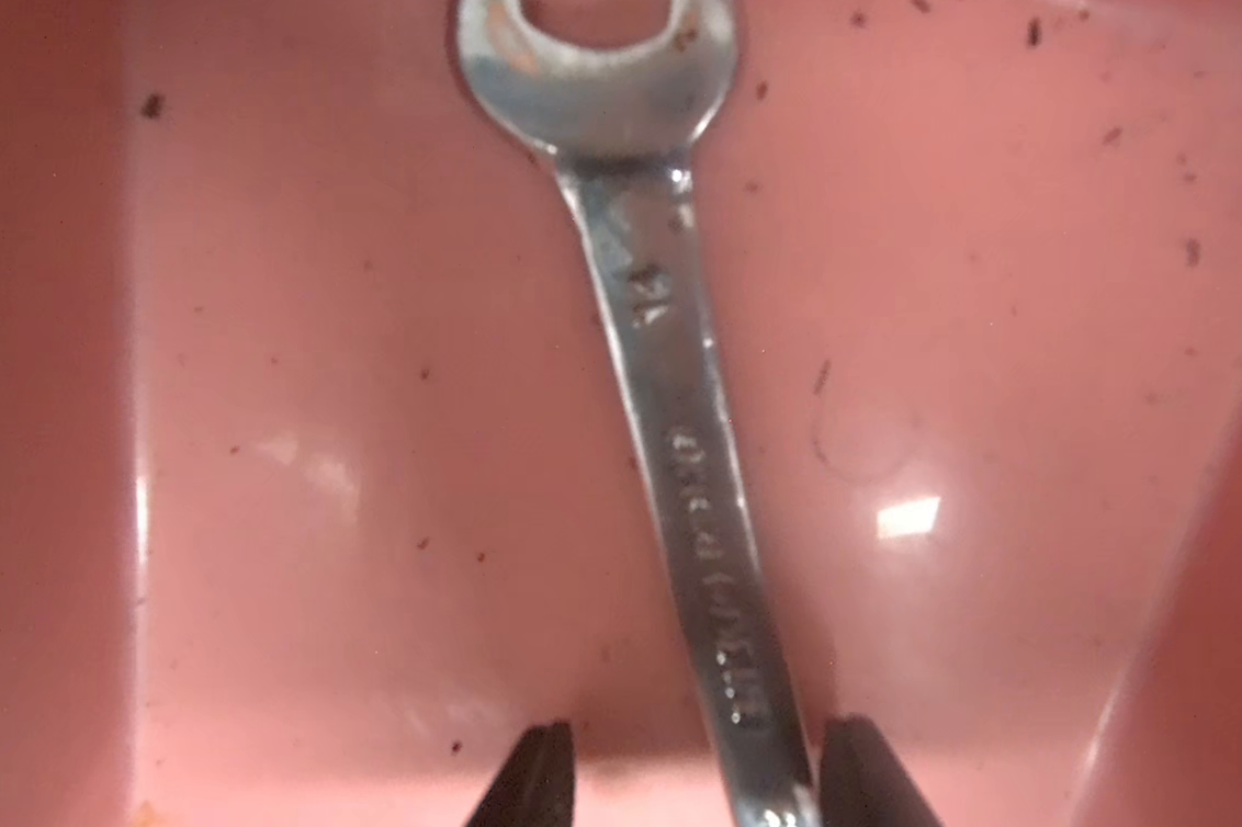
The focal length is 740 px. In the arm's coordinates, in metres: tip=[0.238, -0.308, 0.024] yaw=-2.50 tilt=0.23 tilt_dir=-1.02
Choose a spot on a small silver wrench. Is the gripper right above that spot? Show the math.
Small silver wrench: pixel (669, 381)
Where the gripper would land: (709, 724)
Error right in the image ≈ -0.004 m
Error up in the image ≈ 0.044 m
Image right, in the arm's axes = (cos(yaw), sin(yaw)) = (cos(-2.50), sin(-2.50)) = (-0.801, -0.598)
Image up, in the arm's axes = (-sin(yaw), cos(yaw)) = (0.598, -0.801)
Move = error right × image right + error up × image up = -0.004 × (-0.801, -0.598) + 0.044 × (0.598, -0.801) = (0.030, -0.033) m
Goal = tip + move = (0.238, -0.308) + (0.030, -0.033) = (0.268, -0.341) m
Distance to move = √(0.030² + (-0.033)²) = 0.045 m
Lined up (within 0.02 m)? 0.045 ≥ 0.02, so no
